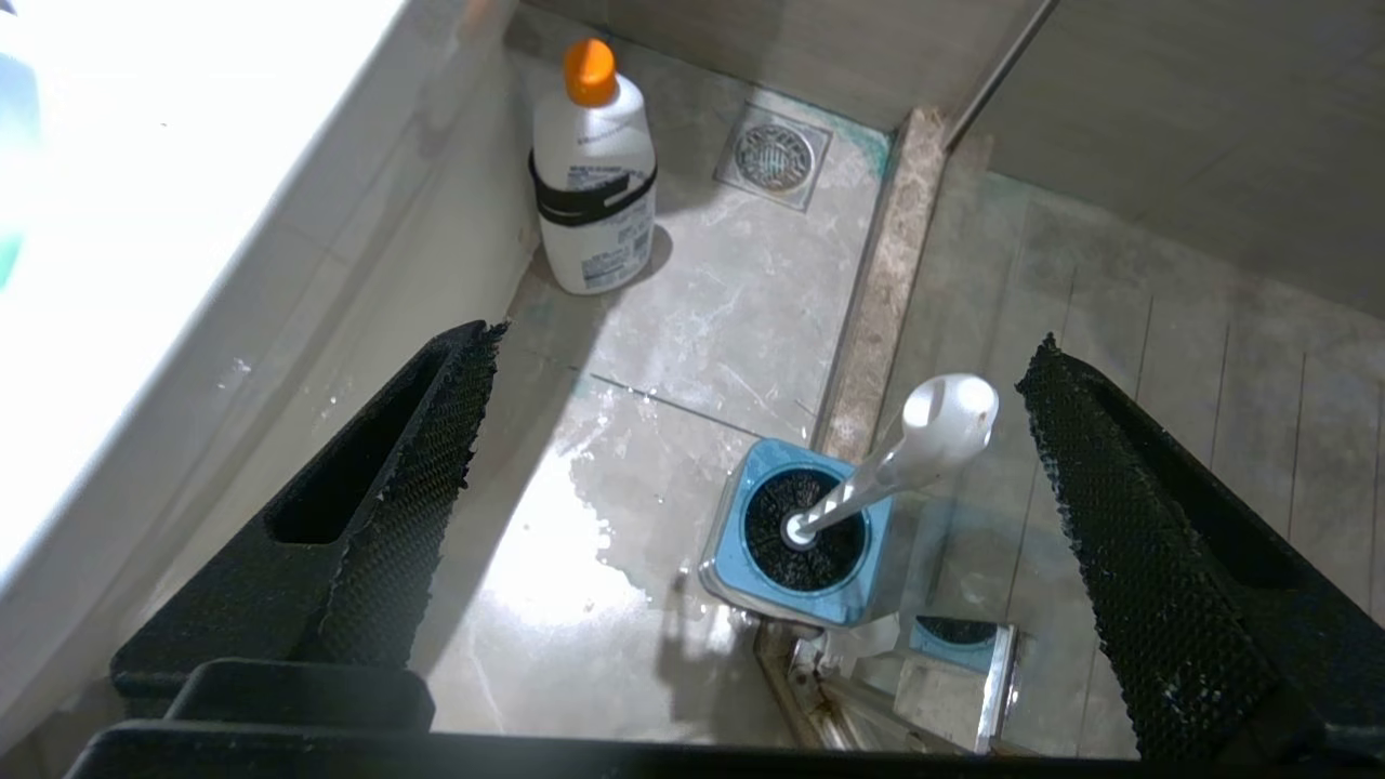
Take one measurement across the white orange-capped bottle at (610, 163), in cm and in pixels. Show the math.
Actual span: about 8.6 cm
Edge pixels: (534, 176), (654, 156)
Span in the image = sqrt((654 - 534)^2 + (176 - 156)^2) = 122 px
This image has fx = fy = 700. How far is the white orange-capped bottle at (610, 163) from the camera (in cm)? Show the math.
Distance = focal length * actual span / span in the image = 700 * 8.6 / 122 = 49.3 cm
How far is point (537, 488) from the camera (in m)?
0.602
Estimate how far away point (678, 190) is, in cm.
69.5
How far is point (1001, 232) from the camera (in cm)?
70.7
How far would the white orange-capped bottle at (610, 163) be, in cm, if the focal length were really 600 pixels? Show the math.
Distance = focal length * actual span / span in the image = 600 * 8.6 / 122 = 42.3 cm
